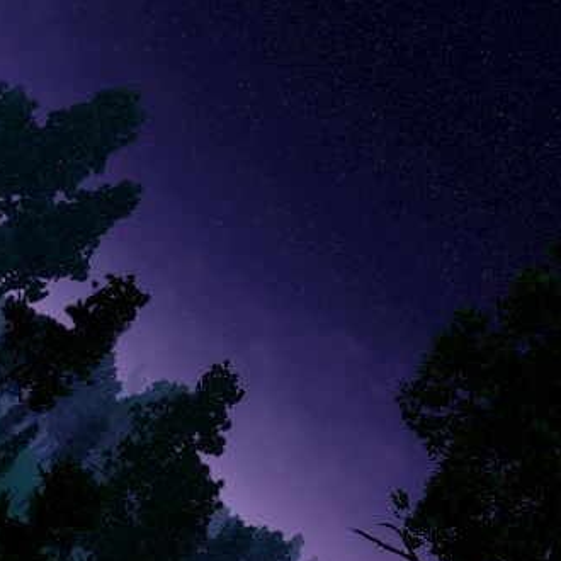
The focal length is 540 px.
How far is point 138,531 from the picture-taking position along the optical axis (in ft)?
226

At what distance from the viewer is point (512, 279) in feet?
74.6

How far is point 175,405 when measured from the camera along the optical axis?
75.8 m

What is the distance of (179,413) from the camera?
3008 inches
